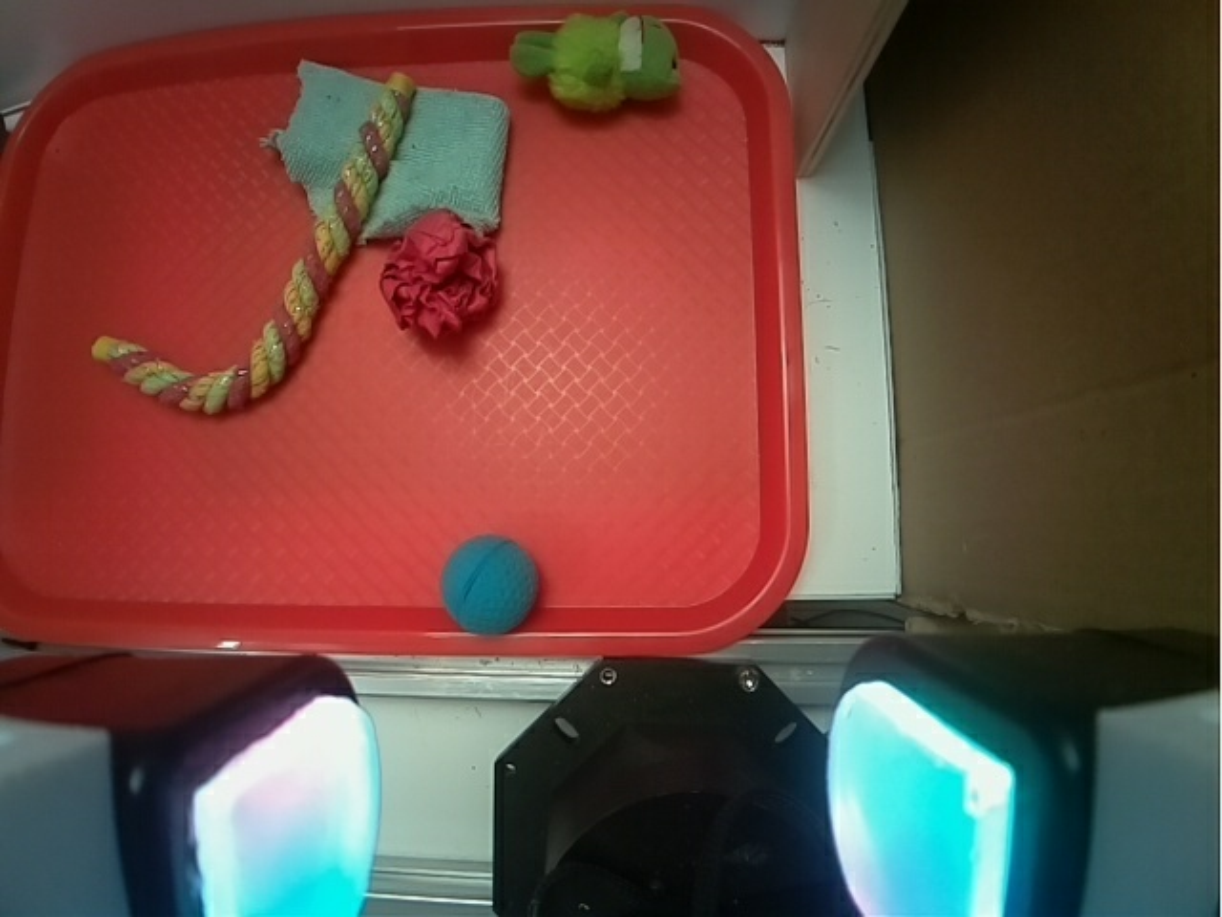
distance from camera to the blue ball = 263 mm
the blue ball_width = 40 mm
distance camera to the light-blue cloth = 300 mm
